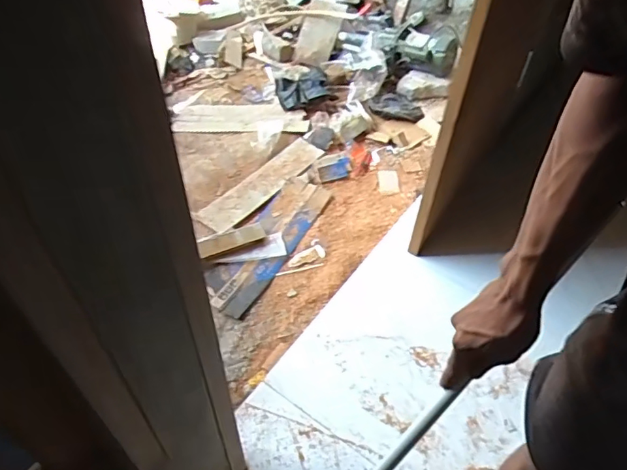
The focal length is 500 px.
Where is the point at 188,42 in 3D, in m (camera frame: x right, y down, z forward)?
(-0.578, -0.887, 2.284)

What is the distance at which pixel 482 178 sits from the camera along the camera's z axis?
5.161ft

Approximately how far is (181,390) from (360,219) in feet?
3.709

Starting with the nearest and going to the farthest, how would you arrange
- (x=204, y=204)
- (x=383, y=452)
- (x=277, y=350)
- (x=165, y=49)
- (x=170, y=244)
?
(x=170, y=244), (x=383, y=452), (x=277, y=350), (x=204, y=204), (x=165, y=49)

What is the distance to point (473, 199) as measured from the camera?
1.588m

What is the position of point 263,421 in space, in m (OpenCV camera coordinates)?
(-0.120, 0.447, 1.194)

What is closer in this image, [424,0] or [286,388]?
[286,388]

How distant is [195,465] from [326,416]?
0.444 meters

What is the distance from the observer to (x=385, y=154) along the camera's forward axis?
191.1cm

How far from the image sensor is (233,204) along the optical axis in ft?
5.559

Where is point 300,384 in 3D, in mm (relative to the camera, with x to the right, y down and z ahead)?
(-33, 377, 1265)

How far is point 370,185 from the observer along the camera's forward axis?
1.810 m

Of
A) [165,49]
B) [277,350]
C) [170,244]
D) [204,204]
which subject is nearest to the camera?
[170,244]

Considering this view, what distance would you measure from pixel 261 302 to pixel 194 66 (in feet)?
4.215

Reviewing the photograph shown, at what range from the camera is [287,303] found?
4.848 feet

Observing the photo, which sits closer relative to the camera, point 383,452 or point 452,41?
point 383,452

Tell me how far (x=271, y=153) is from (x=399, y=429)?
41.62 inches

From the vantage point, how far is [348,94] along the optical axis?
206.6 cm

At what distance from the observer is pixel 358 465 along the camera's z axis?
1.145 meters

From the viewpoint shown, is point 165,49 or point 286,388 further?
point 165,49

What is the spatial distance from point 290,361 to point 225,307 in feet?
0.880

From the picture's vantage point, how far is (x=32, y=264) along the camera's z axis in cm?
38.6

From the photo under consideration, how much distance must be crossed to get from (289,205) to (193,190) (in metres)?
0.337
